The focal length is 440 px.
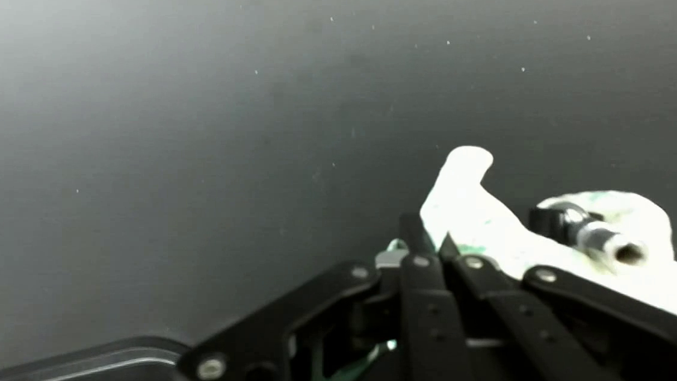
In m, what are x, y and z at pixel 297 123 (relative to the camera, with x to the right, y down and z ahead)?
(-0.031, -0.051, 0.337)

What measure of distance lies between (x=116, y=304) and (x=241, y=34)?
10.72 inches

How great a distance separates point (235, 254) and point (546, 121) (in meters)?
0.272

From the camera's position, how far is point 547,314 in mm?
96

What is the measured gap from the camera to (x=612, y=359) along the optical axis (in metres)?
0.104

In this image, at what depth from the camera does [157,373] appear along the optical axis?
0.408 m

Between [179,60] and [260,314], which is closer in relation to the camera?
[260,314]

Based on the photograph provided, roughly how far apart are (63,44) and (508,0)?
31.4cm

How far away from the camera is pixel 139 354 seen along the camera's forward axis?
16.29 inches

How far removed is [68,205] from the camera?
1.219 feet

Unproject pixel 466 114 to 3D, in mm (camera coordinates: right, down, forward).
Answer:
(95, -56, 328)

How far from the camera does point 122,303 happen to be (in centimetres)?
40.8

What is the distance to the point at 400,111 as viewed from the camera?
32.9 cm

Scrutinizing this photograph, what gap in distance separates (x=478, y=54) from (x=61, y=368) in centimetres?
46.7

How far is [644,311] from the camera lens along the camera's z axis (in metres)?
0.104

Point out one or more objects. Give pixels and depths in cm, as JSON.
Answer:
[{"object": "metal-ended rod", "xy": [599, 237], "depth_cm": 16.5}]

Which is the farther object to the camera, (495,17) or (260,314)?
(495,17)

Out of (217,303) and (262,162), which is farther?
(217,303)
